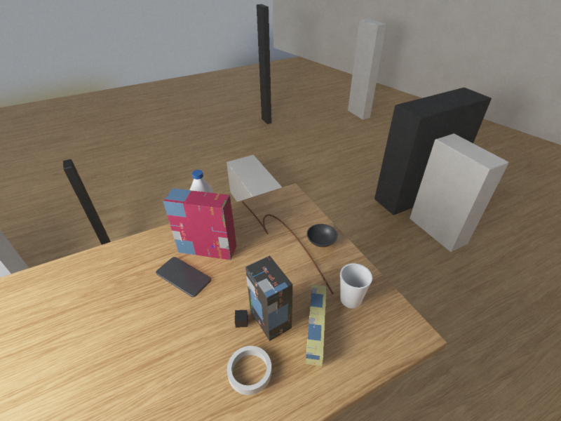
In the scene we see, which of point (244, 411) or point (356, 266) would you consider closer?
point (244, 411)

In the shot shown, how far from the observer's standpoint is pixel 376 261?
2.18m

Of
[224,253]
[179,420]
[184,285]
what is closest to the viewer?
[179,420]

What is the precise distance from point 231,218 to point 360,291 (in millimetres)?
393

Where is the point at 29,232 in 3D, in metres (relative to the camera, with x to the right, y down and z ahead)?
(-1.780, 0.157, 2.402)

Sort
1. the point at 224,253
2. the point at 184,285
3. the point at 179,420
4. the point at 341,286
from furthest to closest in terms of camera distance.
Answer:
the point at 224,253
the point at 184,285
the point at 341,286
the point at 179,420

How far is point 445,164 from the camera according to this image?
204.9cm

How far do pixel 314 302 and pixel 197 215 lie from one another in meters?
0.37

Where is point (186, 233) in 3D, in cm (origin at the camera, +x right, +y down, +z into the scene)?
(-26.1, 6.4, 94.3)

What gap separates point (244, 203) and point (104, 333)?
566 millimetres

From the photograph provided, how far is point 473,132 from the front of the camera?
92.98 inches

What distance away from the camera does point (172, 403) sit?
69.2 centimetres

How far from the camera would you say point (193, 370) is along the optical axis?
744 mm

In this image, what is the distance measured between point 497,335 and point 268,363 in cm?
161.1

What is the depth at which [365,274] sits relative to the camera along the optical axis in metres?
0.84

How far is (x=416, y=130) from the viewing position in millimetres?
2066

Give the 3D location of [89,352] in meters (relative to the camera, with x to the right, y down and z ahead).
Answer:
(-0.438, 0.326, 0.776)

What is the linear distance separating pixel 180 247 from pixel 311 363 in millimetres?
491

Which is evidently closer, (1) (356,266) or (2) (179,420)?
(2) (179,420)

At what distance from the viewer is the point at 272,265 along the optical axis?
743mm

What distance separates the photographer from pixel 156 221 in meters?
2.48

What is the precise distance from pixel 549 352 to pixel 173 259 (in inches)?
75.29
